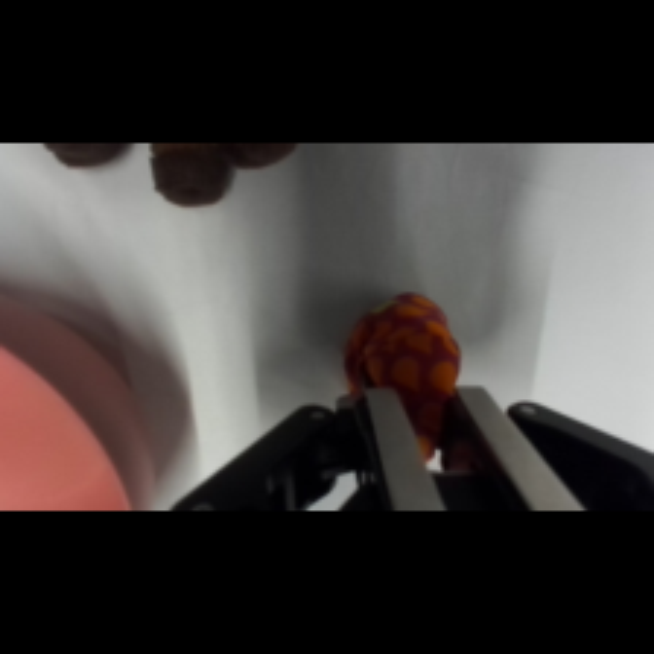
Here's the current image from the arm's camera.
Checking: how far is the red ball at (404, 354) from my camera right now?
4.8 inches
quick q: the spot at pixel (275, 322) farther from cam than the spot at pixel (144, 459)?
yes
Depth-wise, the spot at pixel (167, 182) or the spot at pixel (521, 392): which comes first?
the spot at pixel (167, 182)
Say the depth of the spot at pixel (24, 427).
6.6 inches
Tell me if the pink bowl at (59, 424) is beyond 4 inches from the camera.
yes
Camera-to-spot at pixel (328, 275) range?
6.0 inches
